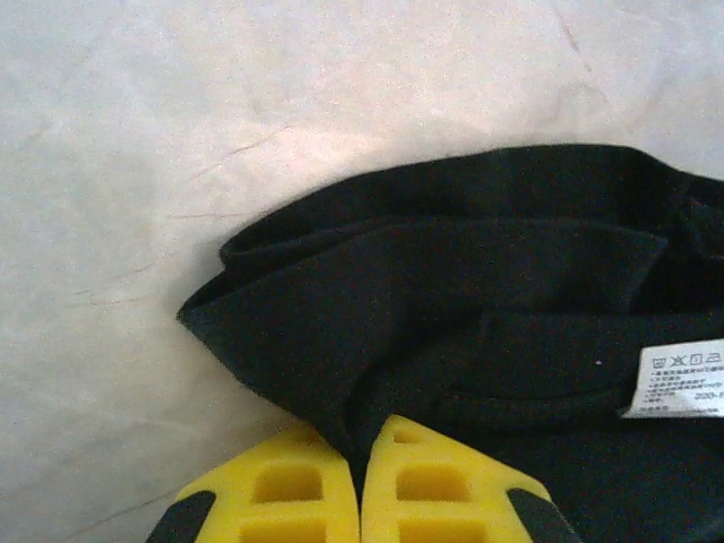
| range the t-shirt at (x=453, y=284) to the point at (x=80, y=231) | 7 centimetres |
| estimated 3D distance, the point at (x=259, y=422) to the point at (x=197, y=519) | 3 centimetres |
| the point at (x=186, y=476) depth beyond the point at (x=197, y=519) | 2 centimetres |
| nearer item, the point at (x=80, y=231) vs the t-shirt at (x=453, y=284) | The point at (x=80, y=231) |
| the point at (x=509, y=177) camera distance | 11 centimetres |
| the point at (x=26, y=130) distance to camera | 6 centimetres |
